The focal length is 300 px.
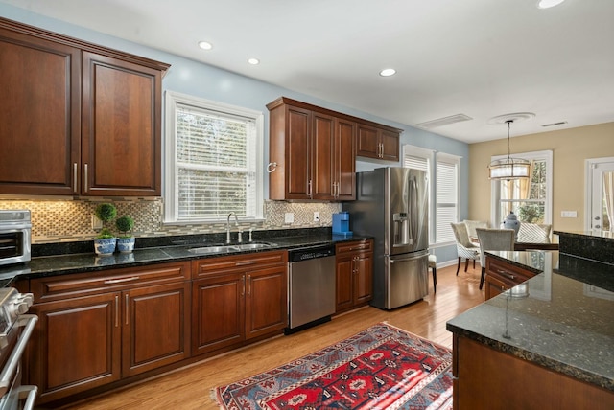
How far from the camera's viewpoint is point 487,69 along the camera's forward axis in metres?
3.06

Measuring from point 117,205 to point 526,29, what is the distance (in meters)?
3.66

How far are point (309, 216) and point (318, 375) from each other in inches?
78.0

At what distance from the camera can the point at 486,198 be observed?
20.9ft

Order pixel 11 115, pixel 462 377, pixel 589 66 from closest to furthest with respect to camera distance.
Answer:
pixel 462 377 → pixel 11 115 → pixel 589 66

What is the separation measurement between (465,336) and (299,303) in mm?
2130

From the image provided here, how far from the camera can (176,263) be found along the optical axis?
225 centimetres

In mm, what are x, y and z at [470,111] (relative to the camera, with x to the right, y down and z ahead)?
(2440, -1396, 4422)

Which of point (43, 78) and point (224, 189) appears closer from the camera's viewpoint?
point (43, 78)

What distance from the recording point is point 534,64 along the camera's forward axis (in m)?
2.94

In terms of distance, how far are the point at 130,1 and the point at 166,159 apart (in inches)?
49.1

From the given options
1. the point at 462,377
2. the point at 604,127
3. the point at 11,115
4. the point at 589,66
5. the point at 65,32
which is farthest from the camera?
the point at 604,127

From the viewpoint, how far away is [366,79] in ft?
11.0

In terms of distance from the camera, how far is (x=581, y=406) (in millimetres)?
773

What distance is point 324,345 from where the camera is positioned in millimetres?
2756

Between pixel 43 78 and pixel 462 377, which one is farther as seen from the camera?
pixel 43 78

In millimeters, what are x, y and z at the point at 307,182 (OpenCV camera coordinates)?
(5, -258, 3393)

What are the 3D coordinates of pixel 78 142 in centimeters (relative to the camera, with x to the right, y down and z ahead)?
(-161, -44, 208)

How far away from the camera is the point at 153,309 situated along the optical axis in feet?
7.07

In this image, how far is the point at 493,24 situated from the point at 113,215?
334cm

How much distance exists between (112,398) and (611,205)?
23.4 feet

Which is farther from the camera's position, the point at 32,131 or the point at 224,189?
the point at 224,189

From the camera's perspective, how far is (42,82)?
1.97 m
